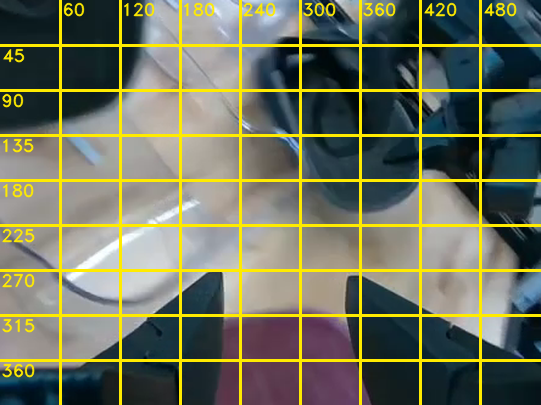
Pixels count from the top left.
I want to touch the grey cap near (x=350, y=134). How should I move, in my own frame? 0.087 m right, then 0.002 m up, then 0.317 m forward
